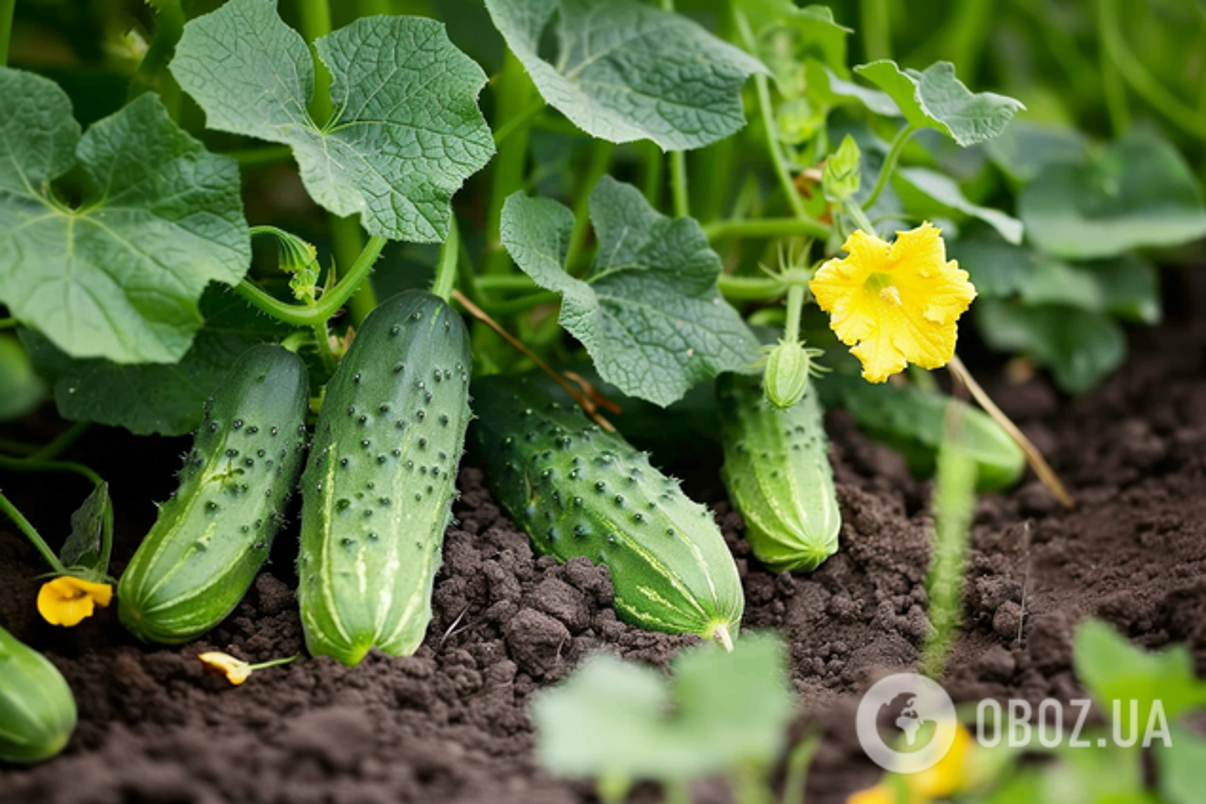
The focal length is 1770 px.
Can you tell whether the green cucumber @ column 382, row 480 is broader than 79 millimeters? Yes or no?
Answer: no
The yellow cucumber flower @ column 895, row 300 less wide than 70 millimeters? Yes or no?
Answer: yes
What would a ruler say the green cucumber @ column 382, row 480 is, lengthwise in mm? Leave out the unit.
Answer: 120
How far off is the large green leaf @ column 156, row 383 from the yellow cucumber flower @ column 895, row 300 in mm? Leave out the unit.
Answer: 257
